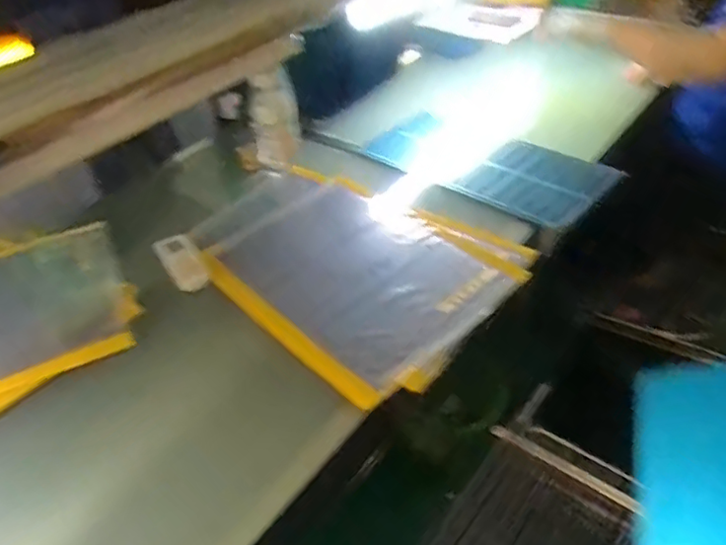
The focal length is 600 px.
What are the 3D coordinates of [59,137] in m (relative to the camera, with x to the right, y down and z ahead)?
(-0.434, -0.193, 0.853)

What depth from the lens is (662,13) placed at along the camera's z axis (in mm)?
2178

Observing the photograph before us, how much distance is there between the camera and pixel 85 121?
0.884 meters

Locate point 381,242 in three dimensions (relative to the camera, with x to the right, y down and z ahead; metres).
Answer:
(0.032, -0.053, 1.051)

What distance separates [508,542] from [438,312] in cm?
34.1

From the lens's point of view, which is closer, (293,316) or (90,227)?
(293,316)

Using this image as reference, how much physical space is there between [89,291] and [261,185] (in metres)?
0.414

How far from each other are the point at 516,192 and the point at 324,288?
17.58 inches

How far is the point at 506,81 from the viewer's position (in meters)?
1.770

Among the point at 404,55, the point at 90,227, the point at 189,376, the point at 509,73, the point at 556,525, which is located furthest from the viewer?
the point at 509,73

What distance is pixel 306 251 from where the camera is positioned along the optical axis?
104.8 centimetres

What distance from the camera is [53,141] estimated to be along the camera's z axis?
84.4 cm

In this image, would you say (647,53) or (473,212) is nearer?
(473,212)

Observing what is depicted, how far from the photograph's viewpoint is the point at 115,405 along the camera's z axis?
87.0 centimetres

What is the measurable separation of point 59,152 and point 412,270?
571 millimetres

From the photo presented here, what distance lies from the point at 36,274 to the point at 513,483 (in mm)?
844

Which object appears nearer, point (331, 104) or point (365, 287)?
point (365, 287)

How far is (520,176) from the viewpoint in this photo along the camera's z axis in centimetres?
120.0

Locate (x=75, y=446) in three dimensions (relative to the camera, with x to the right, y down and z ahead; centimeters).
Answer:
(-40.0, 24.2, 82.8)

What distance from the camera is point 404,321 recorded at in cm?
90.9

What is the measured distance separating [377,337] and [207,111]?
0.745 m

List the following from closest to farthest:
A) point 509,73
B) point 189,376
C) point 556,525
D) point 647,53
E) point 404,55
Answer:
1. point 556,525
2. point 189,376
3. point 647,53
4. point 404,55
5. point 509,73

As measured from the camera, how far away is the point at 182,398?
88.4cm
